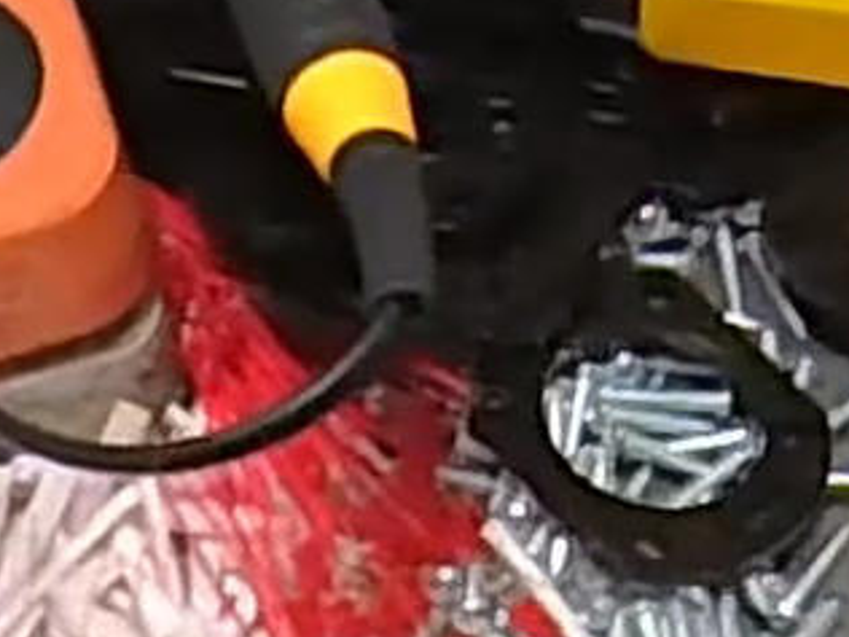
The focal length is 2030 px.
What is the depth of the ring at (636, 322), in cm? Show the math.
Endpoints: (574, 305), (806, 537)
Actual size ≈ 5.3 cm
Size in the image = √((806 - 574)² + (537 - 305)²) = 328 px
Depth = focal length · actual size / size in the image = 2030 · 5.3 / 328 = 32.8 cm
